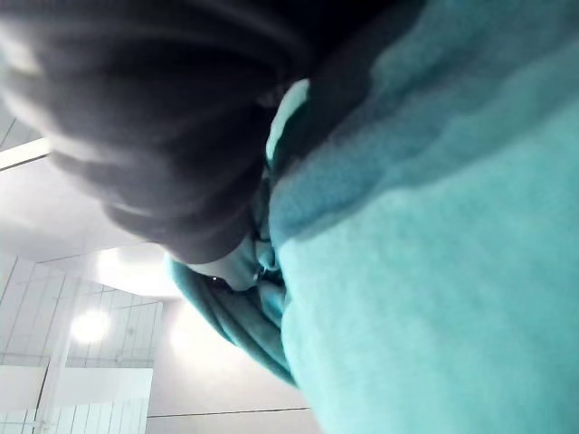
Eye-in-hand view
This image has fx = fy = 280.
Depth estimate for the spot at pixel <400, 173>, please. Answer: roughly 63 mm
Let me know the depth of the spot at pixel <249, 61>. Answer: roughly 65 mm
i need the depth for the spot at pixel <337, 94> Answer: roughly 76 mm
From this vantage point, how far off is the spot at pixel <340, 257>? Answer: roughly 70 mm
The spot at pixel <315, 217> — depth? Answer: roughly 78 mm
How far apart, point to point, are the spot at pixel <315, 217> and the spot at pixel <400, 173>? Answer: roughly 24 mm
